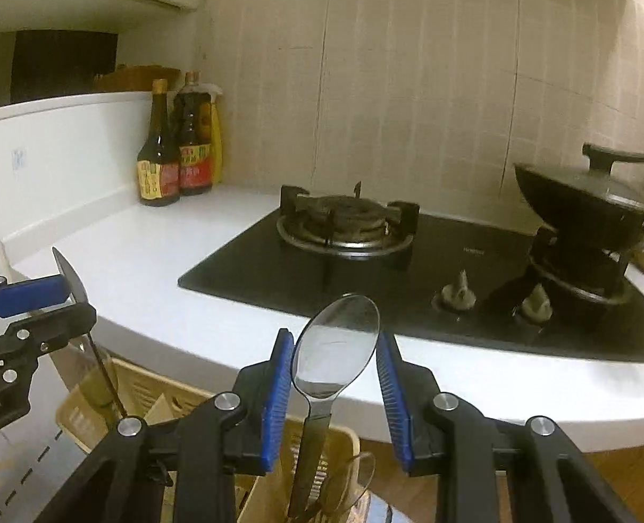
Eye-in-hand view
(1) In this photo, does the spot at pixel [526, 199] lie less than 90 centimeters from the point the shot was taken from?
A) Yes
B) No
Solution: A)
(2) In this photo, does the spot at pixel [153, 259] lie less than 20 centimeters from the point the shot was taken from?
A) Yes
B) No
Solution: B)
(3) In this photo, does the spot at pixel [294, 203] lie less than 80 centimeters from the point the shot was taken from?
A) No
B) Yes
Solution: B)
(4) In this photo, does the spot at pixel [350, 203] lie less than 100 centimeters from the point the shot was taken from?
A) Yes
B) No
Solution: A)
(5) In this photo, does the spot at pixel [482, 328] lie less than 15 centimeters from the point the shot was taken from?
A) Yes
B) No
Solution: B)
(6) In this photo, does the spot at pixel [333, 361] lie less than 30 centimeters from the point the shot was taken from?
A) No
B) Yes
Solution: B)
